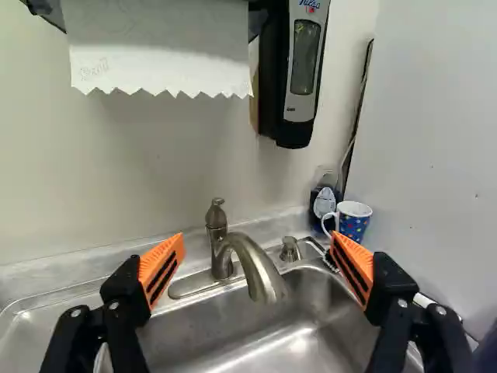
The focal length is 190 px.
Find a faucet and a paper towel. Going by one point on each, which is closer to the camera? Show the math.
Faucet: pixel (260, 269), depth: about 25.7 cm
Paper towel: pixel (158, 47), depth: about 21.1 cm
Compare the depths: 21.1 < 25.7
Closer to the camera: paper towel
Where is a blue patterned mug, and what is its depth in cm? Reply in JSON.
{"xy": [353, 220], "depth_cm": 48.3}
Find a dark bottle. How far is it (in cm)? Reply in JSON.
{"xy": [321, 203], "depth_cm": 56.4}
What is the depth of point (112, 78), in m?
0.198
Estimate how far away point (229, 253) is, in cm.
41.7
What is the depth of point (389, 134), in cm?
44.0
